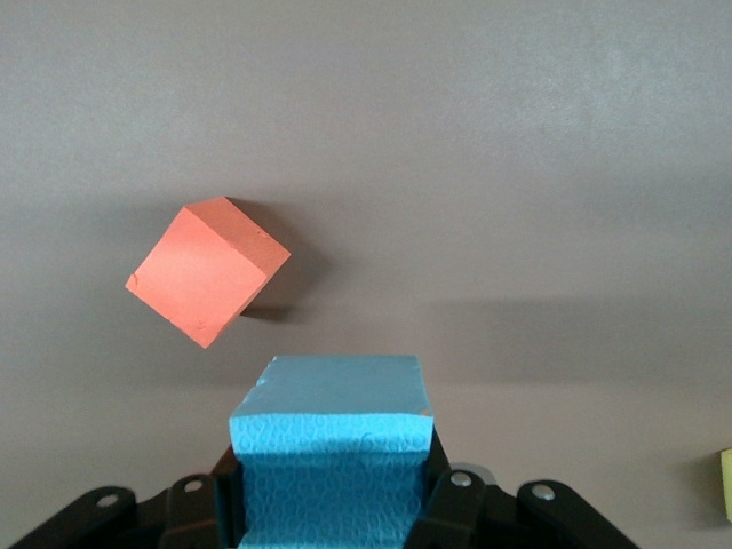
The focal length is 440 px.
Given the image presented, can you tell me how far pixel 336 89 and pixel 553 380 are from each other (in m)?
0.24

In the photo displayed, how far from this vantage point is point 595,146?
10.62 inches

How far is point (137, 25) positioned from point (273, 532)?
291 mm

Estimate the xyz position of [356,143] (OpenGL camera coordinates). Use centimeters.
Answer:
(-0.8, 8.4, -27.9)

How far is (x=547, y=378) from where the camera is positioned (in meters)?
0.31

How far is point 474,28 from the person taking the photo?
257 mm

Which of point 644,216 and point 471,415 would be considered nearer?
point 644,216

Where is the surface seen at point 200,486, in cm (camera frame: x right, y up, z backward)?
(-4.3, -5.4, -11.2)

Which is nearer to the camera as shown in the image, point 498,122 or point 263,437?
point 263,437

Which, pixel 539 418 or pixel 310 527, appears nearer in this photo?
pixel 310 527

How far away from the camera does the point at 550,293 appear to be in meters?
0.30

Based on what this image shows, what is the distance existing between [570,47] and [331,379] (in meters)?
0.24

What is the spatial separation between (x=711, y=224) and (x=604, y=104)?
104 millimetres

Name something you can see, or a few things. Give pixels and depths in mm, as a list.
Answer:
- cyan block (331, 439): 121 mm

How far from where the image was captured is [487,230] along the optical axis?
0.29m

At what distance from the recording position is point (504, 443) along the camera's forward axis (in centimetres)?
33.0

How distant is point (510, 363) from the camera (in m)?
0.31

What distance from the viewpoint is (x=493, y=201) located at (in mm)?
283
